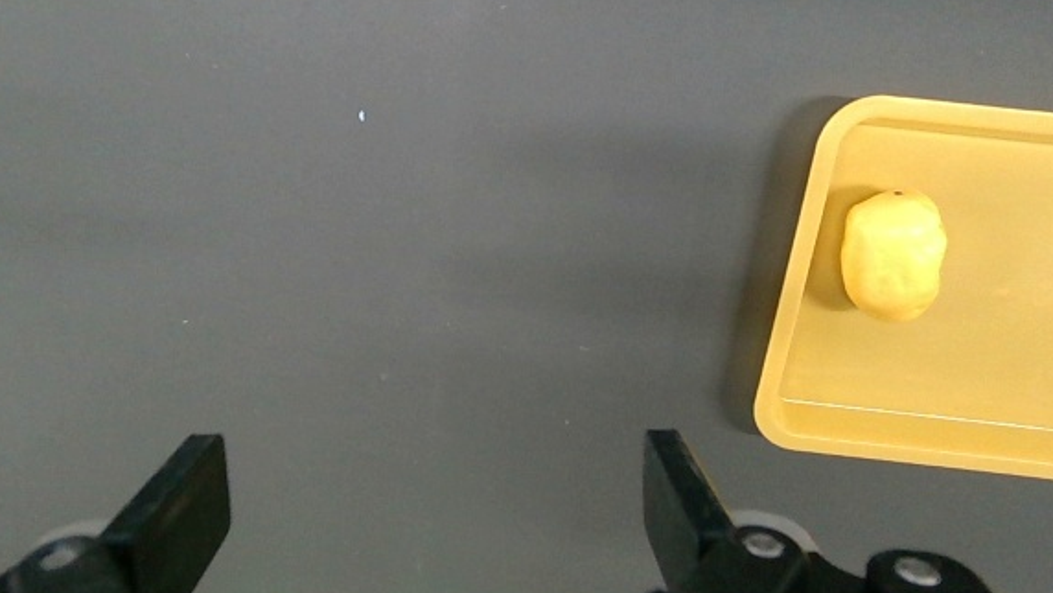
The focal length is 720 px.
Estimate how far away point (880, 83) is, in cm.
47.1
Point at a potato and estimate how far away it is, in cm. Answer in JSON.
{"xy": [891, 256], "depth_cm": 45.3}
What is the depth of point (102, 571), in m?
0.101
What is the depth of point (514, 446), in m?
0.569
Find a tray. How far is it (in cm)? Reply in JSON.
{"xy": [781, 367], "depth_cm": 50.7}
